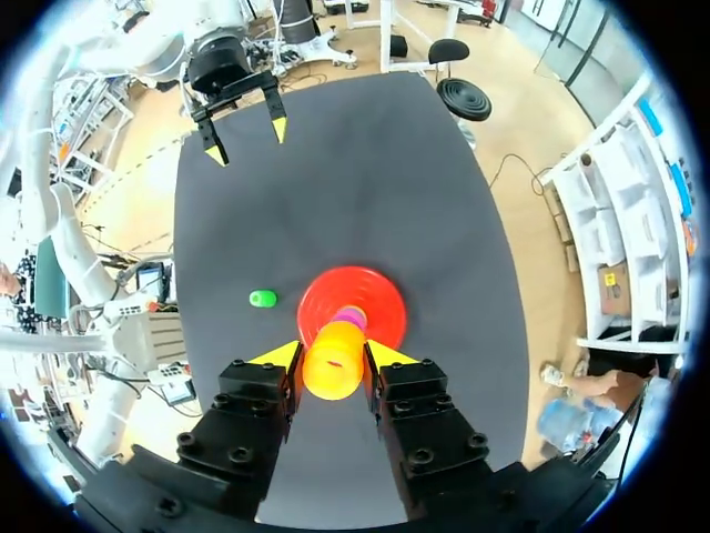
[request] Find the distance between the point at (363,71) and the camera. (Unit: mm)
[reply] I'd say 1412 millimeters.
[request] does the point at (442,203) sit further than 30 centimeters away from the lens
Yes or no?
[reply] Yes
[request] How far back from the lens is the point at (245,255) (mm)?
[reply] Roughly 413 millimeters.
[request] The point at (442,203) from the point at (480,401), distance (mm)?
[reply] Roughly 371 millimeters.
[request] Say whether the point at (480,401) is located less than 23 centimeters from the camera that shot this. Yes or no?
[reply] No
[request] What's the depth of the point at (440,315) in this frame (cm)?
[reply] 35.4 centimeters from the camera.
